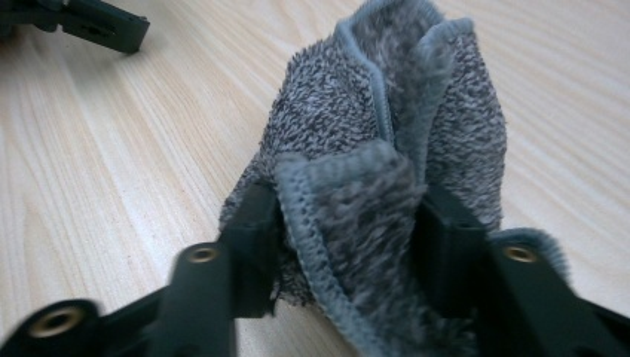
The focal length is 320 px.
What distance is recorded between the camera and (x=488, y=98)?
9.2 centimetres

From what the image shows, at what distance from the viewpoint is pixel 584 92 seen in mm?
177

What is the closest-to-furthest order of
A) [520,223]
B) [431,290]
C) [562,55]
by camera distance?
[431,290]
[520,223]
[562,55]

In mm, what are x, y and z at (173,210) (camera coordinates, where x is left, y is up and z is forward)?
(67, -15, 154)

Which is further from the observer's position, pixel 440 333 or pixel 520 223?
pixel 520 223

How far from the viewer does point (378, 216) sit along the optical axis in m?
0.081

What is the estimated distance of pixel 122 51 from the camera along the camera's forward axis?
0.205 meters

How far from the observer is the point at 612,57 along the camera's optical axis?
189mm

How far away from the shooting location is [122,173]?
166 millimetres

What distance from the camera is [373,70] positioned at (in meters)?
0.091

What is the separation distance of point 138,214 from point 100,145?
53 millimetres

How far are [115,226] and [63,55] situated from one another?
0.139 m

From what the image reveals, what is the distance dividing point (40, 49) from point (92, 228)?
0.149 m

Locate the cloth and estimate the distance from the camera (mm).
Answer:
(394, 127), 92 mm

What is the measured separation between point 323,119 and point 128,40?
0.574 ft

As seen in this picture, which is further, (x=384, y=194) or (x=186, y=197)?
(x=186, y=197)

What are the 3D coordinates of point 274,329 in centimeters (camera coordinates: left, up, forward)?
(1.6, -6.0, 12.8)

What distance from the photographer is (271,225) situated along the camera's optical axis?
0.077 meters
